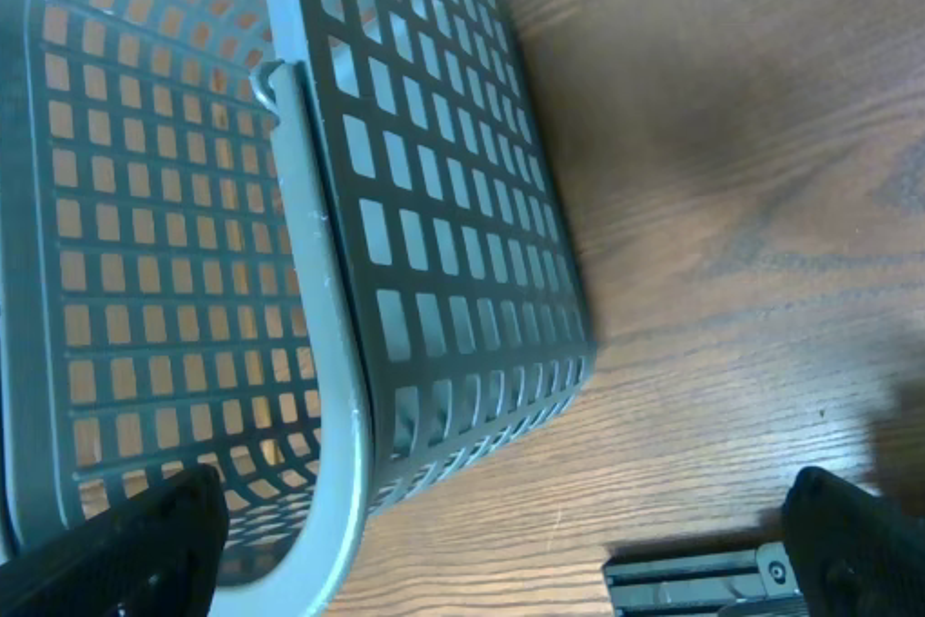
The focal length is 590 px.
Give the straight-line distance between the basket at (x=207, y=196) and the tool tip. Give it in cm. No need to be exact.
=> 37
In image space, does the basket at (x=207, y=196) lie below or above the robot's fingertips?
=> above
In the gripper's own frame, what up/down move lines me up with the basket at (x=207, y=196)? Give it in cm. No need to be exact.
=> down by 5
